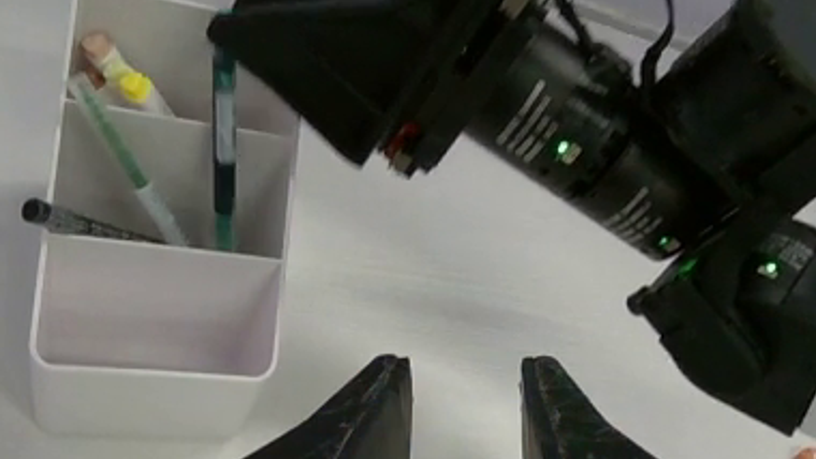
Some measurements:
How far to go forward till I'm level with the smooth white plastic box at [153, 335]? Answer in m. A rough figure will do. 0.14 m
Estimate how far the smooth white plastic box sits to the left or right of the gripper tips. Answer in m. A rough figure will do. Left 0.15 m
